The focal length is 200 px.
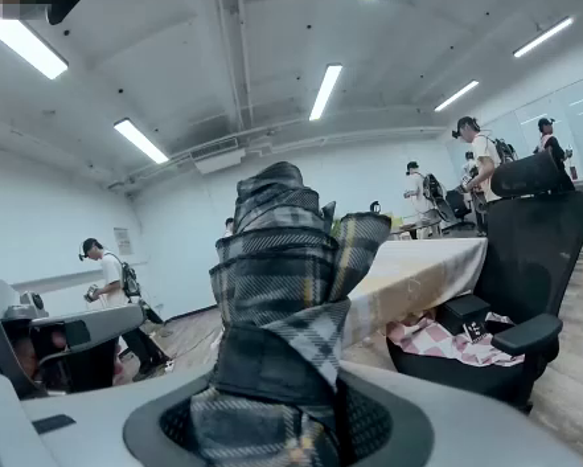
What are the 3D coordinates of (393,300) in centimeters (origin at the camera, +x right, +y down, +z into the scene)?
(42.7, 26.8, 75.6)

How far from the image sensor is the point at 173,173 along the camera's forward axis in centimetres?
486.7

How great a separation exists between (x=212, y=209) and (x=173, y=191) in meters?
1.209

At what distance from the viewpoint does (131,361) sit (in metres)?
2.348

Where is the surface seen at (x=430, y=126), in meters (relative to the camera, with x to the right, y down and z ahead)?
(4.432, -3.520, 5.529)

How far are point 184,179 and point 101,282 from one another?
10.781 feet

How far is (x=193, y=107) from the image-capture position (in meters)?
3.401

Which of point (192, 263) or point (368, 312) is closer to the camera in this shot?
point (368, 312)

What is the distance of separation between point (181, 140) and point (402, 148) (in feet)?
21.019

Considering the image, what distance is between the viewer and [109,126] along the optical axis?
2.611m

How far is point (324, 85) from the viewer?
9.680 ft

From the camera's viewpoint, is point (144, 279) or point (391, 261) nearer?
point (391, 261)

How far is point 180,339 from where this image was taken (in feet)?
10.358

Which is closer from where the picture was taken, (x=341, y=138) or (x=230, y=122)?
(x=230, y=122)

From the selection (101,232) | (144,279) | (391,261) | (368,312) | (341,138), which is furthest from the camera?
(341,138)

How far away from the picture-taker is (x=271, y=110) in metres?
4.736

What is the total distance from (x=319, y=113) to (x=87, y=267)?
17.203 feet

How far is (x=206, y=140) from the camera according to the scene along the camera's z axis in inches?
178.90

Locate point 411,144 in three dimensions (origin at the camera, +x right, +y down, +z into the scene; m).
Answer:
(4.028, -3.045, 6.112)

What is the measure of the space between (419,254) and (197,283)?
500.2 cm

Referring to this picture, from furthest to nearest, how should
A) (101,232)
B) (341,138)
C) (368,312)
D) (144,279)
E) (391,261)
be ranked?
(341,138)
(144,279)
(101,232)
(391,261)
(368,312)

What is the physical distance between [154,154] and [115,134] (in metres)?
0.966

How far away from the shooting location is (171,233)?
474.7 cm
